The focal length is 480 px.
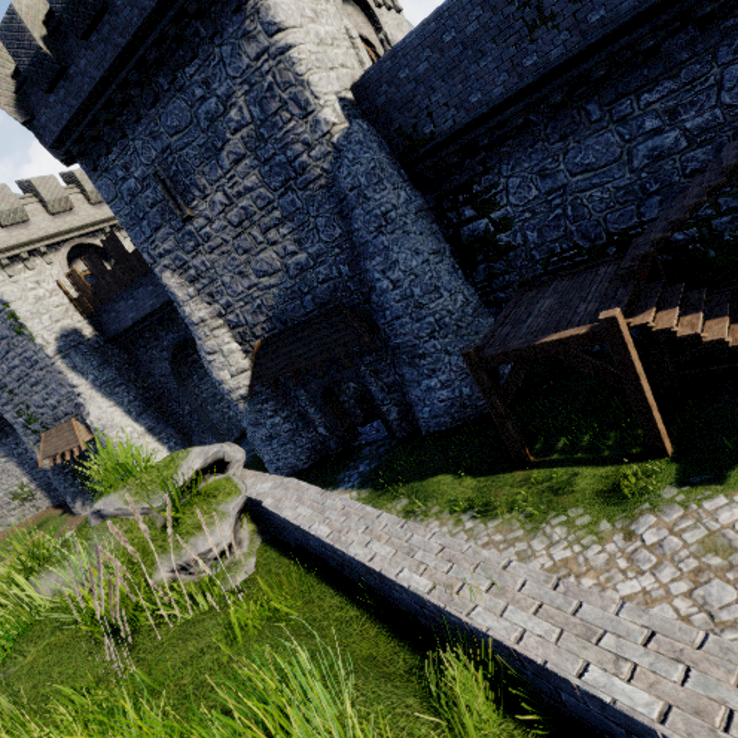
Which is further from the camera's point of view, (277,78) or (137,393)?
(137,393)

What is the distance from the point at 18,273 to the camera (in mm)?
24369

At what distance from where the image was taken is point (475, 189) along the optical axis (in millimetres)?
13955

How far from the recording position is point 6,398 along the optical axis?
28.9m

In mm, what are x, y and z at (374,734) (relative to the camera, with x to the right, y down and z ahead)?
(31, 1994, 2526)

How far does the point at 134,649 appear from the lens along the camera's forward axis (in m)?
4.35

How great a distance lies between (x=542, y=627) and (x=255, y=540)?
4429 millimetres

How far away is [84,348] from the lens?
25.7 m

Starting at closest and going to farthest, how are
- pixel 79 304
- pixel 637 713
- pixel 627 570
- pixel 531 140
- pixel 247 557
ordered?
1. pixel 637 713
2. pixel 247 557
3. pixel 627 570
4. pixel 531 140
5. pixel 79 304

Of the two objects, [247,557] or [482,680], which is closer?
[482,680]

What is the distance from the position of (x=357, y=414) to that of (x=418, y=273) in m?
8.54

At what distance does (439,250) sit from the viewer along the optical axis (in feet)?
46.2

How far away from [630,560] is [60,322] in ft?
89.8

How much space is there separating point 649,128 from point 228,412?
80.7 ft

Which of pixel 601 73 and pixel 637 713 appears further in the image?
pixel 601 73

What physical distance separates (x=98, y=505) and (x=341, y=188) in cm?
1055

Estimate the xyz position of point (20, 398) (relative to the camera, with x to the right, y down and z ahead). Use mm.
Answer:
(-20239, 1741, 28167)

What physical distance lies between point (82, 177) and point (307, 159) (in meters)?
20.2

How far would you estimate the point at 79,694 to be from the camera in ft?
12.6

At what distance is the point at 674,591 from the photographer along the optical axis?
6.82 meters

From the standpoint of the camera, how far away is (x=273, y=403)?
1902 centimetres

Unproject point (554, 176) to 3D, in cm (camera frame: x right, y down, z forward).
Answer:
(490, -506, 1262)

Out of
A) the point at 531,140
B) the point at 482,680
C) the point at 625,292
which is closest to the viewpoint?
the point at 482,680
